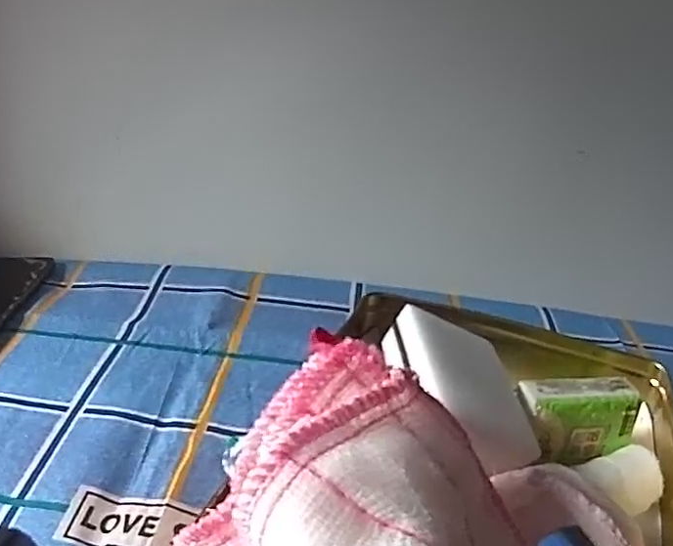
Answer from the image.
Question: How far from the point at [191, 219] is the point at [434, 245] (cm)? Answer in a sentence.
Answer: The point at [434, 245] and the point at [191, 219] sit about 19.8 centimetres from each other.

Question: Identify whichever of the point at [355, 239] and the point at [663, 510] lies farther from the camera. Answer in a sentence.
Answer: Given the point at [355, 239] and the point at [663, 510], the farther one from the lens is the point at [355, 239].

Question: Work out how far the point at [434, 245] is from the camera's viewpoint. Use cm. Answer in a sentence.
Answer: The point at [434, 245] has a depth from the camera of 47.6 centimetres.

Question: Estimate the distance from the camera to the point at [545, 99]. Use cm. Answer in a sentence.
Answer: As far as I can tell, the point at [545, 99] is 42.4 centimetres from the camera.

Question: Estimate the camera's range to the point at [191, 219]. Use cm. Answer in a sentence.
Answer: From where the picture was taken, the point at [191, 219] is about 48.0 centimetres away.

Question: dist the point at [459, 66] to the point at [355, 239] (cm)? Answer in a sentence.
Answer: The point at [459, 66] and the point at [355, 239] sit about 16.0 centimetres from each other.

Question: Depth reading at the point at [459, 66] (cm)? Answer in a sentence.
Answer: Relative to the camera, the point at [459, 66] sits at a depth of 42.1 centimetres.

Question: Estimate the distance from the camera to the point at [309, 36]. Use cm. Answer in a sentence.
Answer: The camera depth at the point at [309, 36] is 41.8 centimetres.

